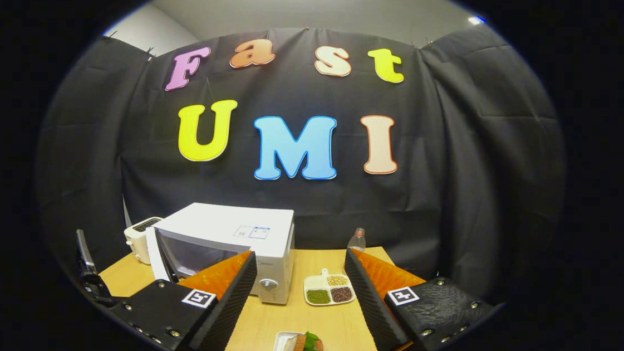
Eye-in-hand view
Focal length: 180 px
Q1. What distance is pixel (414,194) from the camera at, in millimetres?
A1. 742 mm

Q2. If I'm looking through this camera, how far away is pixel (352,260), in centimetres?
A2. 13.0 cm

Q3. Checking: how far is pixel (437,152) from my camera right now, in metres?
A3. 0.694 m

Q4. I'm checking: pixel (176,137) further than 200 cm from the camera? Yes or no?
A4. No

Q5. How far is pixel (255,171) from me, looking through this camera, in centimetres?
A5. 73.2 cm

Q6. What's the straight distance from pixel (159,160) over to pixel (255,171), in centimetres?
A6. 54.3 cm

